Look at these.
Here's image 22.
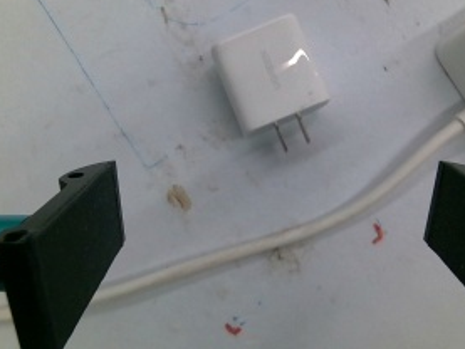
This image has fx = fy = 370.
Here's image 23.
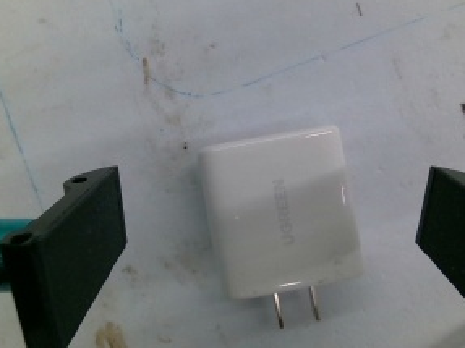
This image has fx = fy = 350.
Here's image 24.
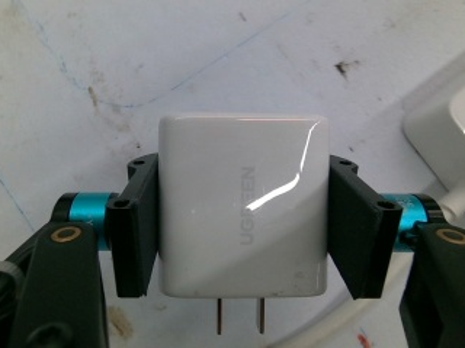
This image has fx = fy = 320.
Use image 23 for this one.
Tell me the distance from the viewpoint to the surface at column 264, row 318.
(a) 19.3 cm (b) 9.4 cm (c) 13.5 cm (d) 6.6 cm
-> c
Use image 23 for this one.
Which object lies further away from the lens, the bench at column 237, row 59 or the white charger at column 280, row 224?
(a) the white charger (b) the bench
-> b
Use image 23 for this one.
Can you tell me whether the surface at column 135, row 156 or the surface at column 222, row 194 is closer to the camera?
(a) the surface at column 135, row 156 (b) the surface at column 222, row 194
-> b
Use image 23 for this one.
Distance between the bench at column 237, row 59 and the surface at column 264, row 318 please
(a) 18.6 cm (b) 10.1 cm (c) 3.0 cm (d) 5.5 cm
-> b
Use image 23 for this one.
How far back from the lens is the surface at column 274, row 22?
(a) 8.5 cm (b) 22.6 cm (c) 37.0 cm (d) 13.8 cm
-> d
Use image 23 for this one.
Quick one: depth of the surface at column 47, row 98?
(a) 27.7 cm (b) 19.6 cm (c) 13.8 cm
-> c
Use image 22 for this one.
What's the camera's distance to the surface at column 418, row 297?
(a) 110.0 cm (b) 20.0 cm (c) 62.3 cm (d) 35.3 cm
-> b
